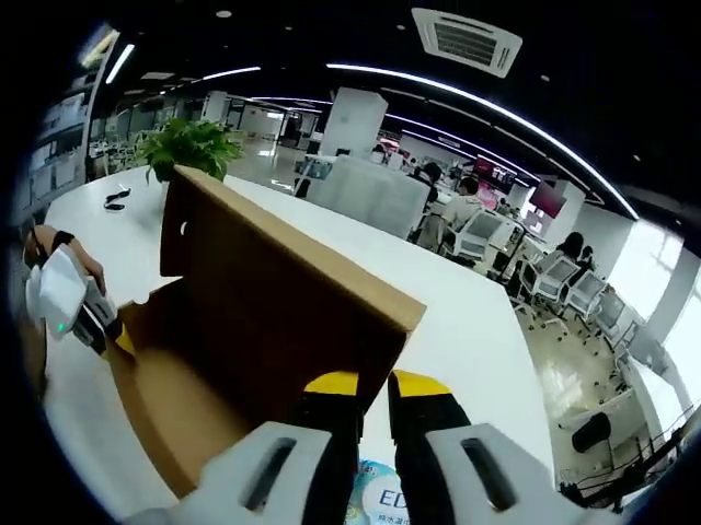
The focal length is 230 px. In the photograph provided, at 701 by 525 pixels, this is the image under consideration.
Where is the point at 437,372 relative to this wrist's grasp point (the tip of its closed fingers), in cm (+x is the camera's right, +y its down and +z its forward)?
(12.1, 14.2, 25.7)

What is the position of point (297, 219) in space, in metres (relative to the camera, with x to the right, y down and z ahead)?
(-0.249, -0.171, 0.793)

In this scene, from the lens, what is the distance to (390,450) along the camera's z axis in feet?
0.779

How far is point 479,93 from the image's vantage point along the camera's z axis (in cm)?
253.6

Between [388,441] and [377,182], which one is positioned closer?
[388,441]

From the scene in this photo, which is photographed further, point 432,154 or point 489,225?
point 432,154

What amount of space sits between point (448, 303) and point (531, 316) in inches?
107.76

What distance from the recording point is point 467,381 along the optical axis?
1.243 ft

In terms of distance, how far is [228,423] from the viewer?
7.65 inches

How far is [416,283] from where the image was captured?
0.650 metres

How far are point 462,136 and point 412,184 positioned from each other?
5157mm

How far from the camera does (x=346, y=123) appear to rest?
467.3cm

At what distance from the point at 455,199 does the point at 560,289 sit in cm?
170.3

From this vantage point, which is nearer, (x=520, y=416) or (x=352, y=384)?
(x=352, y=384)

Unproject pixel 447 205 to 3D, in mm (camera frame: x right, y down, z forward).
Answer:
(886, -677, 2363)

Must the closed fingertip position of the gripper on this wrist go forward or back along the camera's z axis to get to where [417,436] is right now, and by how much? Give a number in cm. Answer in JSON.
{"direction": "back", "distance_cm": 7.1}

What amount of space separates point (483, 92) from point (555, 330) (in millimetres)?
3690

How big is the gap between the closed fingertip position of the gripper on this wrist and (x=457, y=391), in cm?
32.4

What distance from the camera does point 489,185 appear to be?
2799 millimetres

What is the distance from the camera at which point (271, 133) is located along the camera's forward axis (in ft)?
16.700

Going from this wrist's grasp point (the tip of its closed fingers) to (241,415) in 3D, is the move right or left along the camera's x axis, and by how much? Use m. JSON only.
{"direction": "left", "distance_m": 0.168}

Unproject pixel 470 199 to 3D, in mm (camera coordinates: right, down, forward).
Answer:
(1127, -730, 2256)

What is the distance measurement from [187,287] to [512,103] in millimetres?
4066

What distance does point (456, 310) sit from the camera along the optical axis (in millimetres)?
590

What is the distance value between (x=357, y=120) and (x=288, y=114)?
6.451 feet

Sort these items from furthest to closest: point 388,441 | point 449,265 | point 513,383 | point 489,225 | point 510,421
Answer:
point 489,225, point 449,265, point 513,383, point 510,421, point 388,441

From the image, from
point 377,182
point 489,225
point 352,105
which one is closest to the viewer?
point 377,182
